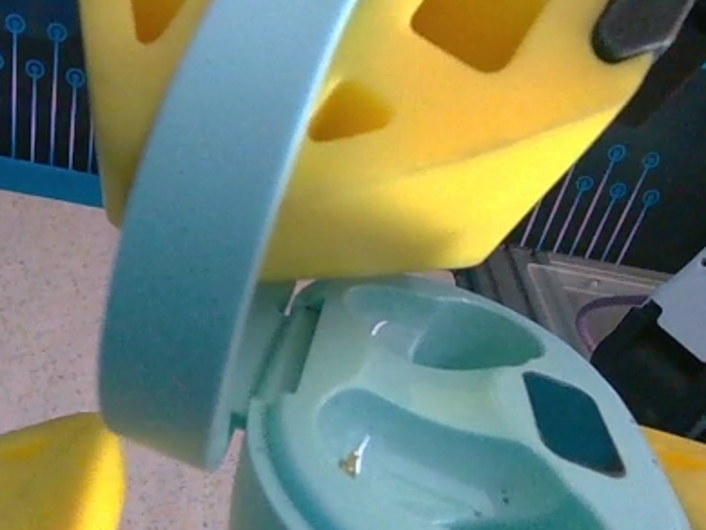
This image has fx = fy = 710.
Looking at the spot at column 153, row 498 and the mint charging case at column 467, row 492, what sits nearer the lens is the mint charging case at column 467, row 492.
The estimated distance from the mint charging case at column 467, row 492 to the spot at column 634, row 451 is 1.7 cm.
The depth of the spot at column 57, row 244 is 57.0 cm.
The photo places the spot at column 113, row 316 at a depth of 4.4 cm.
